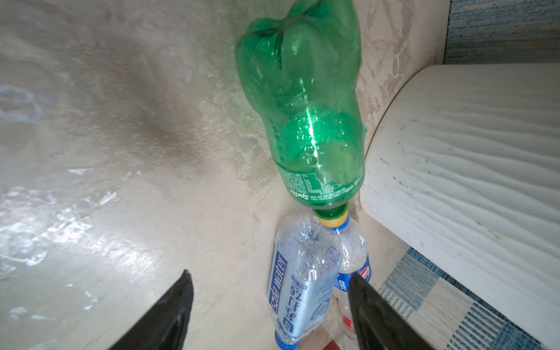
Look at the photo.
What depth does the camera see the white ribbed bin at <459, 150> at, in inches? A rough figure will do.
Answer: ~7 in.
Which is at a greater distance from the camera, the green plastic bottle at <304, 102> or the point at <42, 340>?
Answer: The point at <42, 340>.
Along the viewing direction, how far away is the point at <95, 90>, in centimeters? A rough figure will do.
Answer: ~8 cm.
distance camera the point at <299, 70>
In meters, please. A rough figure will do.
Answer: ~0.08 m.
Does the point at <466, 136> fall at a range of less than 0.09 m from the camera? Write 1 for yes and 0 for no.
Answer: 0
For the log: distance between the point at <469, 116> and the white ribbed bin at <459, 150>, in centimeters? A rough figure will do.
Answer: ~3 cm.
